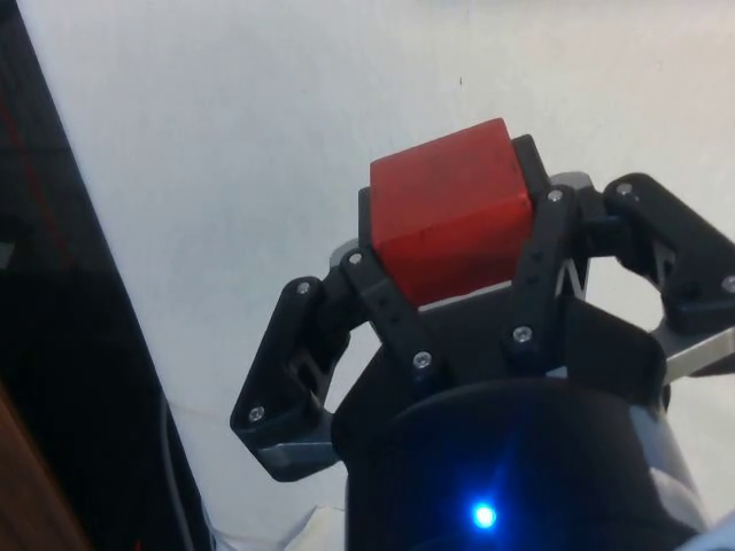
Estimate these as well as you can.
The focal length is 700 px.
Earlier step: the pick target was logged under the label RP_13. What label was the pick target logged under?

The pick target was logged under the label RP_13.

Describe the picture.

A black robotic gripper with a glowing blue light holds a red cube above a white surface, with a dark area at the left.

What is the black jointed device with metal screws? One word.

Gripper

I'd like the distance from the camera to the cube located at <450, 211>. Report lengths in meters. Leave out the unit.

0.181

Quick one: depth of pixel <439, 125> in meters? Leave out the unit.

0.490

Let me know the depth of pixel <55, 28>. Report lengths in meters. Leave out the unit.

0.466

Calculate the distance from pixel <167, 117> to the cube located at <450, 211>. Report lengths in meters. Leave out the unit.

0.375

